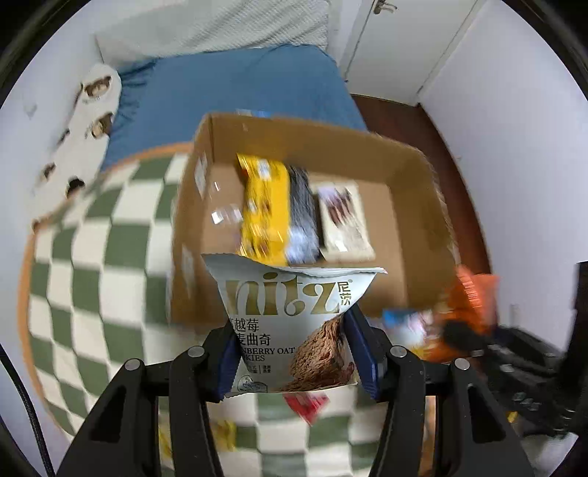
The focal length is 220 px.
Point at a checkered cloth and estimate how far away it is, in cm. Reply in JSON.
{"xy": [103, 255], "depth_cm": 25.1}
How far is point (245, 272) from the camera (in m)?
0.093
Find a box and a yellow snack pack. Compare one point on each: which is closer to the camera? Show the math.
Box: at (409, 229), depth: about 35.0 cm
Yellow snack pack: at (266, 211), depth: about 29.3 cm
Compare the depths: 29.3 < 35.0
Closer: yellow snack pack
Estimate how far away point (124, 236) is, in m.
0.269
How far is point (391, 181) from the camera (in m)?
0.370
